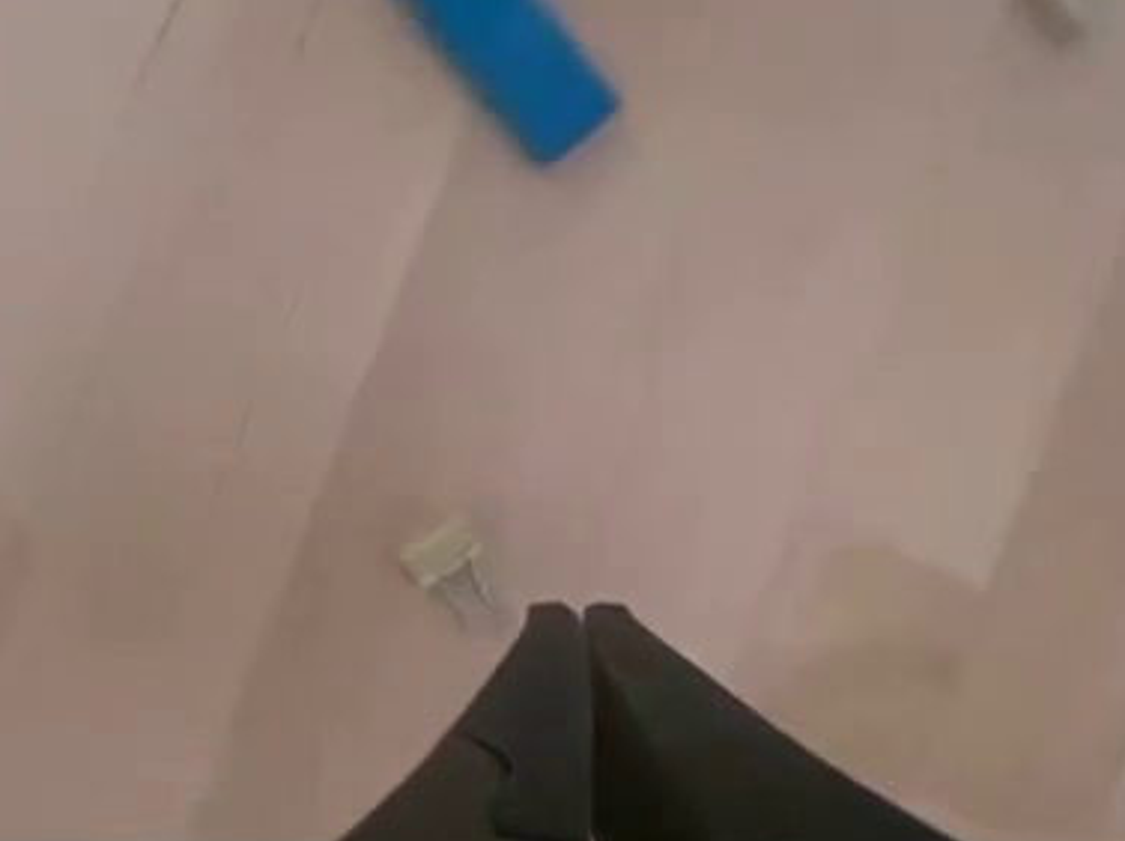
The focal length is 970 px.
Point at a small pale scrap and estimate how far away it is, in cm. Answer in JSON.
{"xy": [443, 556], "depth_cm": 19.1}
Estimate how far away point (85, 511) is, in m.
0.18
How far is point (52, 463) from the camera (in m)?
0.18
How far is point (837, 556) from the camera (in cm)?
20.4
